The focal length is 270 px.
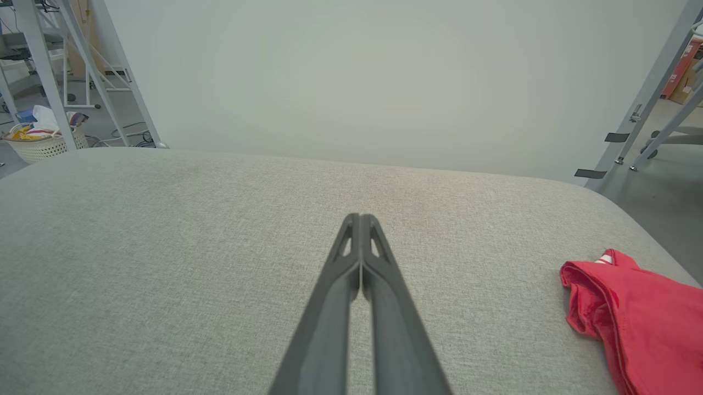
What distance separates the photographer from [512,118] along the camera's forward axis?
1.910 ft

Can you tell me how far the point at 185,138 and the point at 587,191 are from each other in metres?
0.97

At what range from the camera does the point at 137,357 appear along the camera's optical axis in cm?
20.9

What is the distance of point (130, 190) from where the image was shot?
0.39 metres

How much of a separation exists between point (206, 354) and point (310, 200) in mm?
208

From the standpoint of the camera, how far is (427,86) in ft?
1.89

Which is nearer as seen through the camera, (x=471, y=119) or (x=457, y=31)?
(x=457, y=31)

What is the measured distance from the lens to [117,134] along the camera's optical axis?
1.52m

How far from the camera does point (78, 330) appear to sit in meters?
0.22

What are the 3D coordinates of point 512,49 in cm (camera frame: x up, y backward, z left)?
(28.0, -50.6, -31.0)

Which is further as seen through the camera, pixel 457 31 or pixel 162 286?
pixel 457 31

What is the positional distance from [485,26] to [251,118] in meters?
0.57

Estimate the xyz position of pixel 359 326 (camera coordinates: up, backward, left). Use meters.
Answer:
(-0.112, -0.228, -0.007)

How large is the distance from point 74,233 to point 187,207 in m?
0.13

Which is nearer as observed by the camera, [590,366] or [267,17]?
[590,366]

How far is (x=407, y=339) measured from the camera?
0.06 metres

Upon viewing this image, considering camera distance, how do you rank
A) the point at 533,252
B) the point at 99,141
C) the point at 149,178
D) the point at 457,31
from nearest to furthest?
the point at 533,252
the point at 149,178
the point at 457,31
the point at 99,141

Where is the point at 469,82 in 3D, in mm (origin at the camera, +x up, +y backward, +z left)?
(235, -556, -248)

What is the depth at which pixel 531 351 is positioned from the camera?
0.21 metres

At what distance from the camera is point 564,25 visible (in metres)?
0.47

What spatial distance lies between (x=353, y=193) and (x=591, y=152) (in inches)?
23.07

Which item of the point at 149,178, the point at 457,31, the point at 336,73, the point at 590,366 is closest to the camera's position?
the point at 590,366
